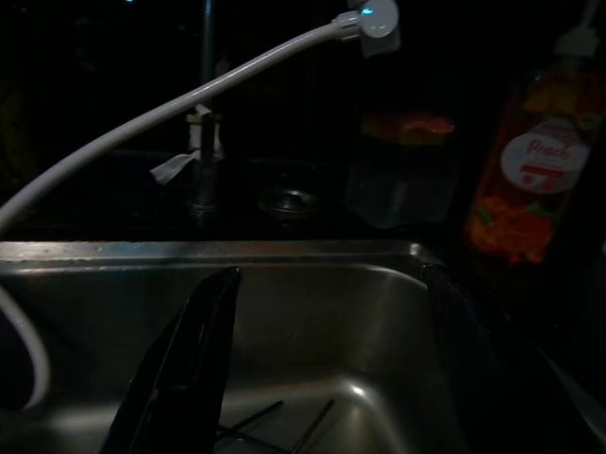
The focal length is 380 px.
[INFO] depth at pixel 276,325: 18 inches
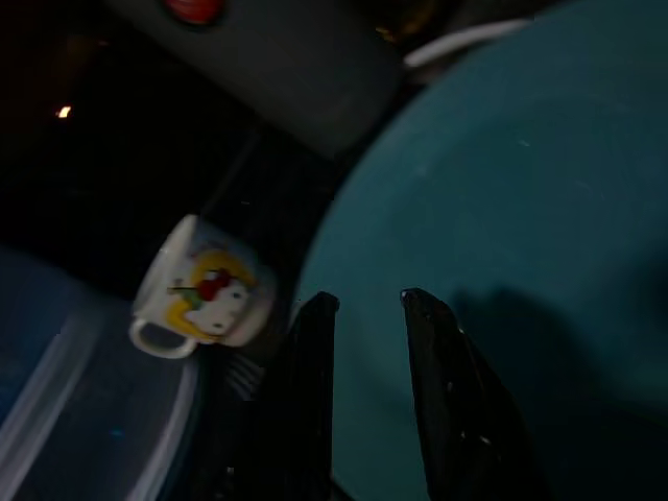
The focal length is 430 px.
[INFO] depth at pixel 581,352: 5 inches
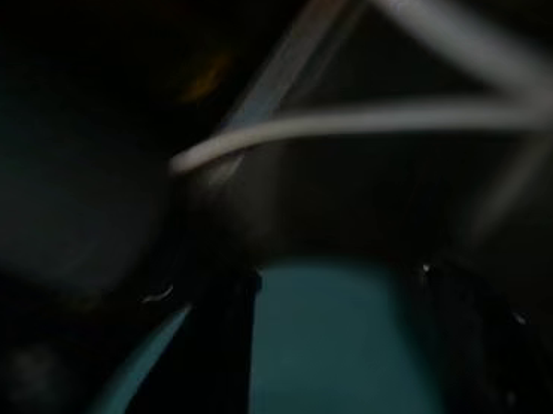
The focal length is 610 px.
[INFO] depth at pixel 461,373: 3 inches
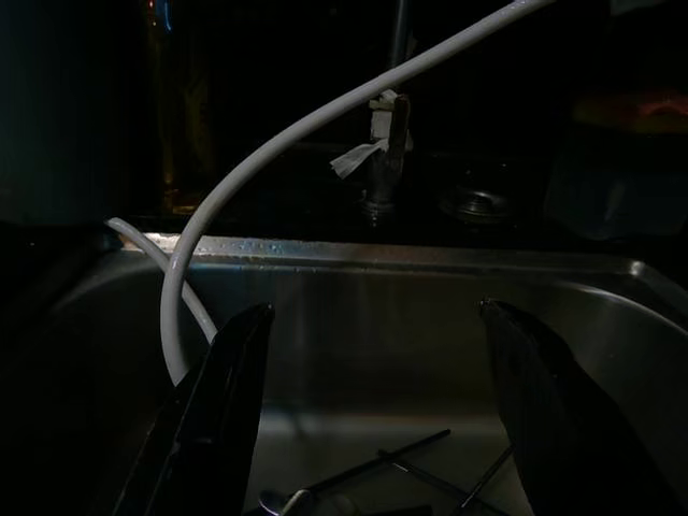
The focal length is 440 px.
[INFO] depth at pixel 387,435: 19 inches
